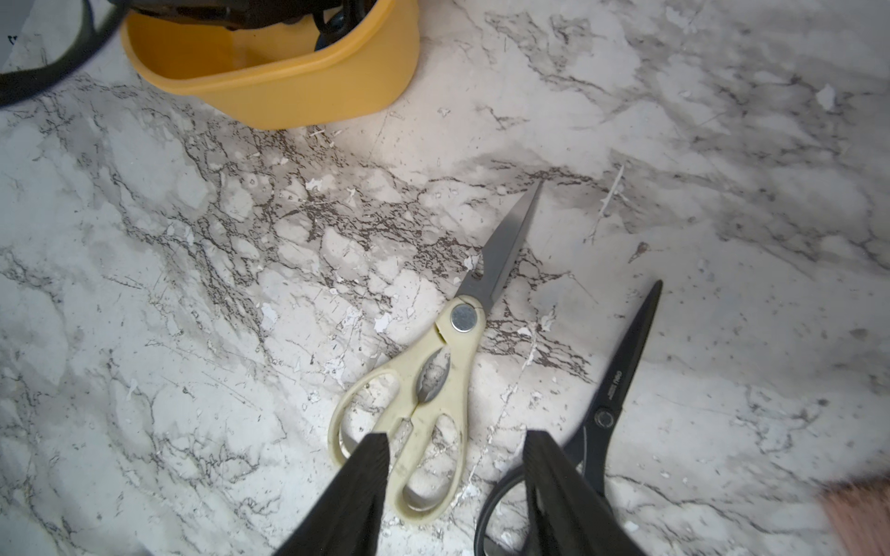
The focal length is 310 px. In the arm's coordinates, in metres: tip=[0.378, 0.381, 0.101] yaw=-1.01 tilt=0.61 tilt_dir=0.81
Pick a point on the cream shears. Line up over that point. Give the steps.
Cream shears: pixel (433, 366)
Going straight down, the gripper lands at: (470, 394)
Gap right in the picture ≈ -0.023 m
Gap up in the picture ≈ 0.012 m
Picture right, in the arm's axes = (cos(yaw), sin(yaw)) = (cos(-1.01), sin(-1.01)) = (0.532, -0.847)
Picture up, in the arm's axes = (-sin(yaw), cos(yaw)) = (0.847, 0.532)
Move = gap right × picture right + gap up × picture up = -0.023 × (0.532, -0.847) + 0.012 × (0.847, 0.532) = (-0.002, 0.026) m
Goal = tip + move = (0.378, 0.381) + (-0.002, 0.026) = (0.376, 0.407) m
Length of the move = √((-0.002)² + 0.026²) = 0.026 m
Already lined up (within 0.02 m)? 0.026 ≥ 0.02, so no
